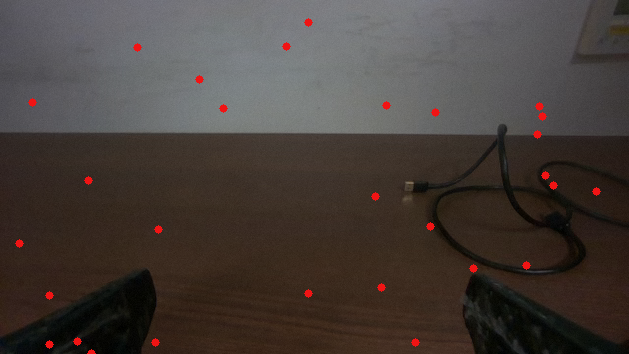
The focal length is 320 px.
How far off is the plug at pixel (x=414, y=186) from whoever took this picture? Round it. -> 44 centimeters.
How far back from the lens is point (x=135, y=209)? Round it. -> 43 centimeters.
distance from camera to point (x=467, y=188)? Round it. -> 44 centimeters.
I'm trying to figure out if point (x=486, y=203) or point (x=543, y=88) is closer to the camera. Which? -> Point (x=486, y=203).
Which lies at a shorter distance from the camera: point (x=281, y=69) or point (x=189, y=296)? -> Point (x=189, y=296).
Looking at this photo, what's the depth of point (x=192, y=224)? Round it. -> 40 centimeters.
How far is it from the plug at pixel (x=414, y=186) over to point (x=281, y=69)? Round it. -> 32 centimeters.
